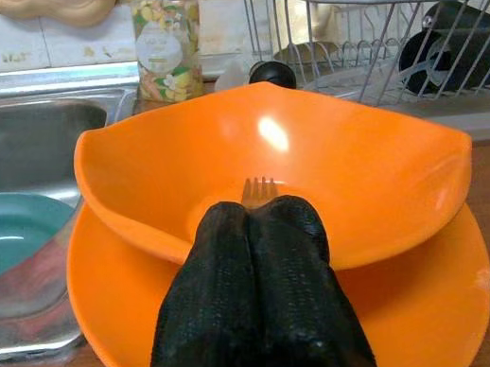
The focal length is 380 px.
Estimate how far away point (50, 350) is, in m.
0.174
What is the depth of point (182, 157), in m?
0.262
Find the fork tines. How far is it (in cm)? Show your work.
Position in the image: (261, 187)
Edge pixels: (242, 194), (278, 189)
Size in pixels = sqrt((278 - 242)**2 + (194 - 189)**2) = 36 px
Real size ~ 2.5 cm
Depth = focal length * real size / size in pixels = 380 * 2.5 / 36 = 26.4 cm
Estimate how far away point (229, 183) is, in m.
0.270
